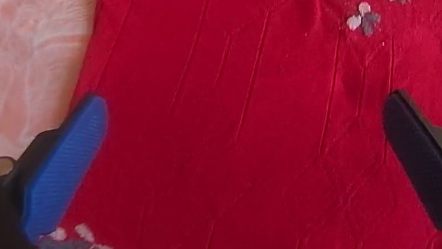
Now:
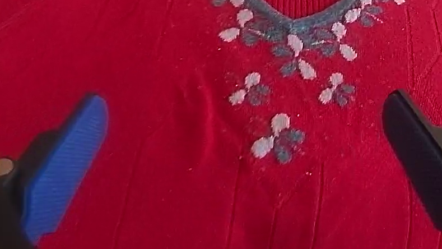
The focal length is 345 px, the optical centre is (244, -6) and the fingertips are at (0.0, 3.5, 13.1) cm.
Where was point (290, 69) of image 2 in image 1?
out of view
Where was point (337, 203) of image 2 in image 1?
[404, 68]
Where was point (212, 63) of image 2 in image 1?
out of view
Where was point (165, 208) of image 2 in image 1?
[288, 62]
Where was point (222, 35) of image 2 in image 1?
out of view
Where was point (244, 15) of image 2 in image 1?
out of view
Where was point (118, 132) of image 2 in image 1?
[248, 11]
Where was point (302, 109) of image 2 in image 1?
[377, 1]
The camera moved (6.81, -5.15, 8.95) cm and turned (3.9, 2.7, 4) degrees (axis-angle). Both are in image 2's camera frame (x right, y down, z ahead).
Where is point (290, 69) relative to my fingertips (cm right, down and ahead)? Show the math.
In image 1: out of view, so can't triangulate
Estimated depth ~ 21.7 cm
Right of the camera = (x - centre x) * depth / focal length = (290 - 244) * 21.7 / 345 = 2.9 cm
Down from the camera = (y - centre y) * depth / focal length = (69 - (-6)) * 21.7 / 345 = 4.7 cm
From the fingertips = (right, down, depth) - fingertips = (2.9, 4.7, 21.7) - (0.0, 3.5, 13.1) = (2.9, 1.2, 8.6) cm
Is that point where the fingertips would close? no
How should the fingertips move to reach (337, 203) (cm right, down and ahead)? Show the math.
In image 1: (404, 68)
Lens distortion: too large to triangulate
Estimated depth ~ 16.5 cm
Right of the camera ~ 5.3 cm
Down from the camera ~ 11.9 cm
From the fingertips = (right, down, depth) - fingertips = (5.3, 11.9, 16.5) - (0.0, 3.5, 13.1) = (5.3, 8.4, 3.4) cm
Is that point where the fingertips would close? no
